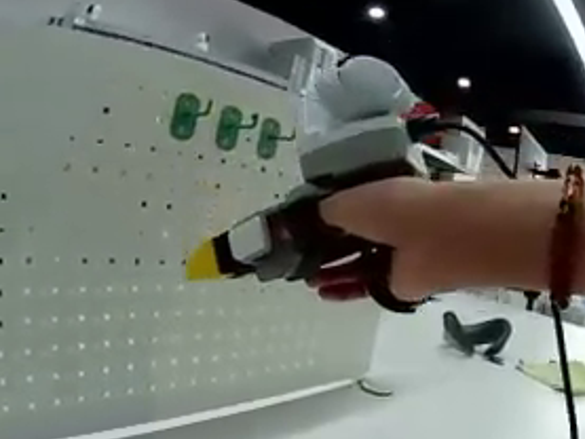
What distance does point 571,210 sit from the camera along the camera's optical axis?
0.182 m

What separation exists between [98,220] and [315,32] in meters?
3.827

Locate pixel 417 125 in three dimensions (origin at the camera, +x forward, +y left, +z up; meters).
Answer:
(0.268, -0.075, 0.061)

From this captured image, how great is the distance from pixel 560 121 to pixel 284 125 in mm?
5193

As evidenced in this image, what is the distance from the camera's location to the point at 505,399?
2.126ft

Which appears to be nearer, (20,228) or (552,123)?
(20,228)

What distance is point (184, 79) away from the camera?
0.400 meters

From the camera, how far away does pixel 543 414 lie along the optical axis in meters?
0.596

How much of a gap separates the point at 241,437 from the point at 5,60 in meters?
0.431

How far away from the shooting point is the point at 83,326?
360mm

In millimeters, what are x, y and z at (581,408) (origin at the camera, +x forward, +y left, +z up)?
(640, -534, -322)

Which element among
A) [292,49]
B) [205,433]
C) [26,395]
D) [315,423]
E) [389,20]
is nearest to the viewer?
[26,395]

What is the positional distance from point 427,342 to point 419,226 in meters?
0.831

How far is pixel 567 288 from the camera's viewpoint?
0.184 meters

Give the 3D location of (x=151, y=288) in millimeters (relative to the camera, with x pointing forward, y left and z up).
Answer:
(405, 134, -60)

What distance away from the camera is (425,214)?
22.9 cm

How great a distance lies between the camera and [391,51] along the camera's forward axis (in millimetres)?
4292

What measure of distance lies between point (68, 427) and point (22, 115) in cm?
28.1

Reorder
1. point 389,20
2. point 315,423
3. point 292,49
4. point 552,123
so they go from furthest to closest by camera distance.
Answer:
1. point 552,123
2. point 389,20
3. point 292,49
4. point 315,423

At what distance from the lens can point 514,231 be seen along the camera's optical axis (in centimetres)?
20.0

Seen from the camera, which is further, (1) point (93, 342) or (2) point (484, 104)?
(2) point (484, 104)

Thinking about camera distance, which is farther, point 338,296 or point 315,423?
point 315,423

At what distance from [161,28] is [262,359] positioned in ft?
9.566
